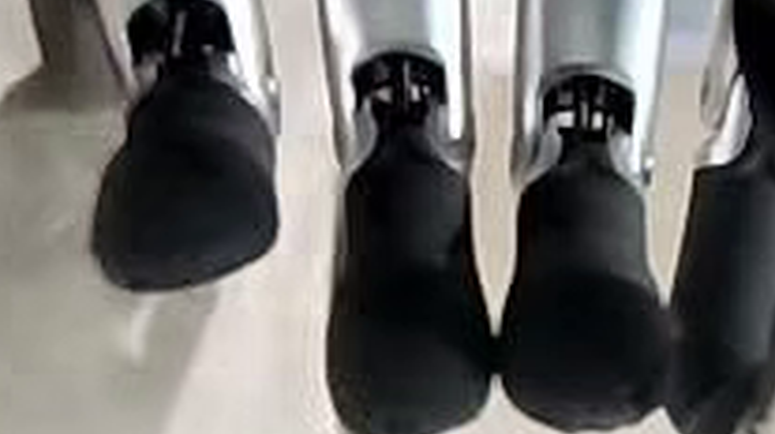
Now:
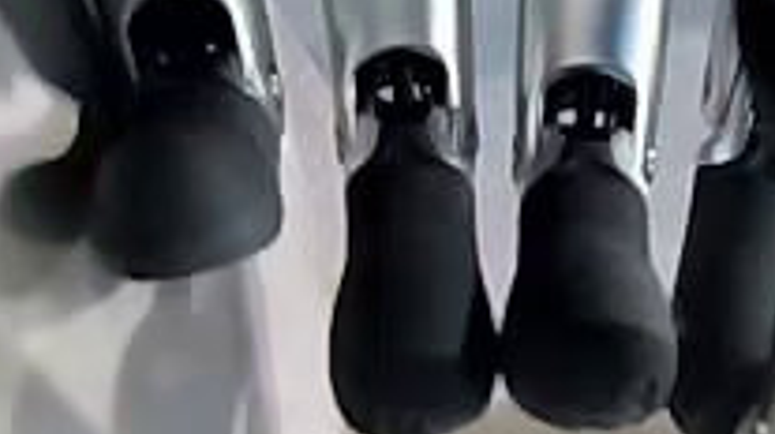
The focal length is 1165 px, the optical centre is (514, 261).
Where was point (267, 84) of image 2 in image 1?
on the gripper
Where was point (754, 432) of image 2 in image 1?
on the gripper
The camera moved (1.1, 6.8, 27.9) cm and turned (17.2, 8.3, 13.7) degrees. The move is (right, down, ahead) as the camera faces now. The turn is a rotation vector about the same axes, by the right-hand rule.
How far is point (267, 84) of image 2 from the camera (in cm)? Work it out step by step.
Same point in image 1: it moves with the camera, so can't triangulate
Depth: about 13.8 cm
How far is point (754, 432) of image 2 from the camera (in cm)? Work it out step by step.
Same point in image 1: it moves with the camera, so can't triangulate
Depth: about 11.8 cm
